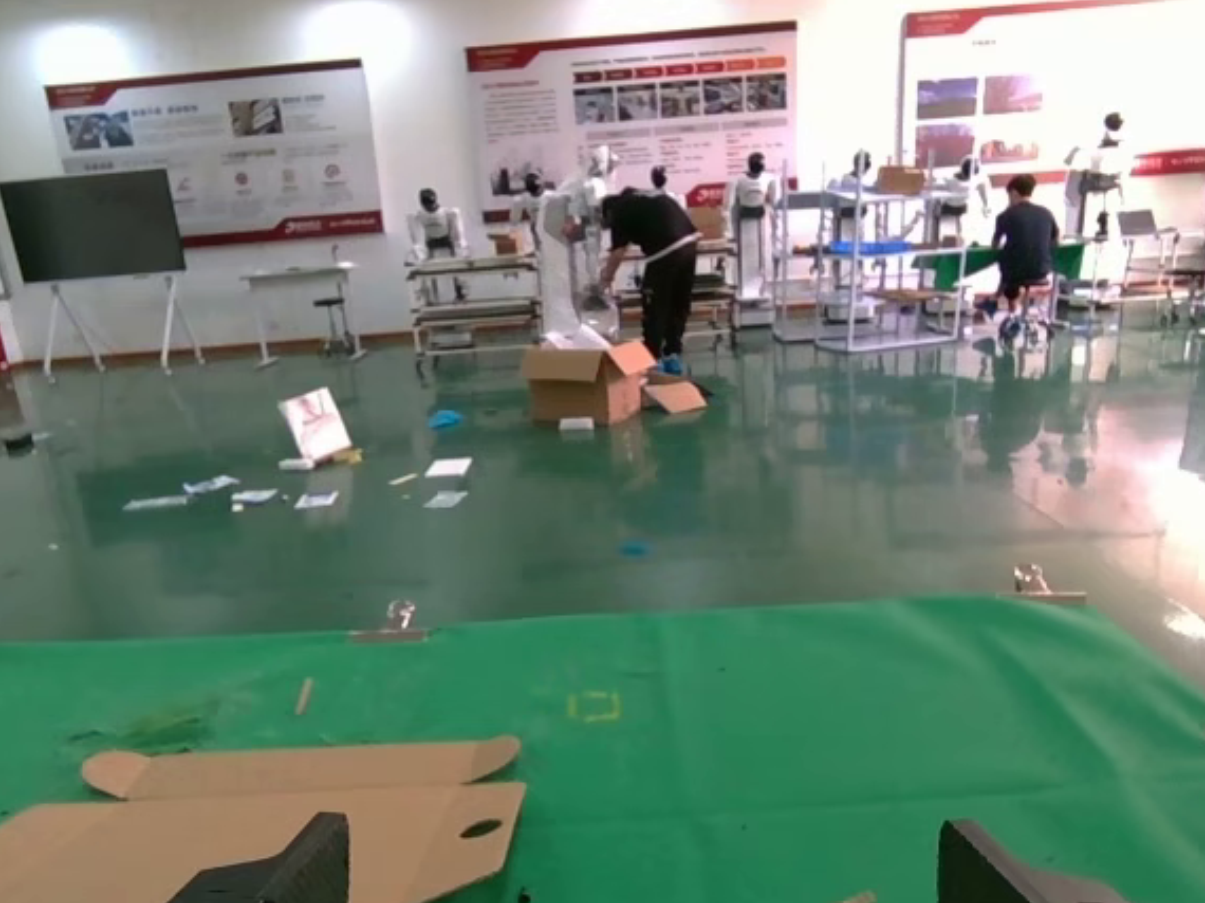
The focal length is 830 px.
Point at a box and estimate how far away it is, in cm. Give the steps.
Pixel: (573, 381)
Edge pixels: (529, 386), (639, 383)
Span in pixels = sqrt((639 - 529)^2 + (386 - 383)^2) = 110 px
Physical span ≈ 62.6 cm
Distance from the camera = focal length * physical span / span in pixels = 830 * 62.6 / 110 = 472.3 cm
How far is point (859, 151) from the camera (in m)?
5.868
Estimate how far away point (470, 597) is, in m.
2.749
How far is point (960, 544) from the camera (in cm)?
283.4
